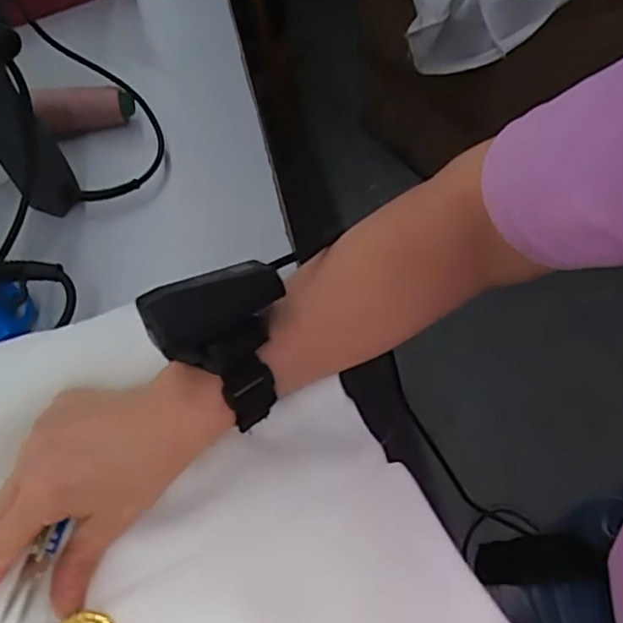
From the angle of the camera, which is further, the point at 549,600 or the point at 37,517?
the point at 549,600

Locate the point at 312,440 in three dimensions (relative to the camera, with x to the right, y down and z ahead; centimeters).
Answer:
(0.0, 7.7, 38.3)

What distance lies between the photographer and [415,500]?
0.366 meters

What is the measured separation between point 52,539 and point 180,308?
14.0cm

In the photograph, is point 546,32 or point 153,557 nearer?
point 153,557

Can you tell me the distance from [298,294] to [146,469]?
12.1 cm

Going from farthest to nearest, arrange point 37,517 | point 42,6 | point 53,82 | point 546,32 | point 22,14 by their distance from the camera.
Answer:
point 546,32
point 42,6
point 53,82
point 22,14
point 37,517

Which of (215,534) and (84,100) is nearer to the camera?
(215,534)

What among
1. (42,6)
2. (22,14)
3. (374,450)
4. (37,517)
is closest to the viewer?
(37,517)

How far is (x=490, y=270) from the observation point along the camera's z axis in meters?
0.361

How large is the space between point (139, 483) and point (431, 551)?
6.19 inches

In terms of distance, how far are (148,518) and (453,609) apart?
0.165 metres

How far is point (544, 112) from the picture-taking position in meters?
0.321

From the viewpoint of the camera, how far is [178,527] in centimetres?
35.2

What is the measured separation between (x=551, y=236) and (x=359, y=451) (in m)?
0.166

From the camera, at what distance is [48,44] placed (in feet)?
1.828

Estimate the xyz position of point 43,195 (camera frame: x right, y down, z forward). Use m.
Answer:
(-0.228, -0.098, 0.525)

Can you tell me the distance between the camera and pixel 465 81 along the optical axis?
1.508 m

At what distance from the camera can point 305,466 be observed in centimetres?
37.6

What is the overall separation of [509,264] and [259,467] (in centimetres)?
18.3

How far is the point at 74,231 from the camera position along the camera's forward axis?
21.07 inches

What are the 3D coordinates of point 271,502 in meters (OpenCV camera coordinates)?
(-0.023, 0.106, 0.361)

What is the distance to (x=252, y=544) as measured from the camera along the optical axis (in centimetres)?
34.5
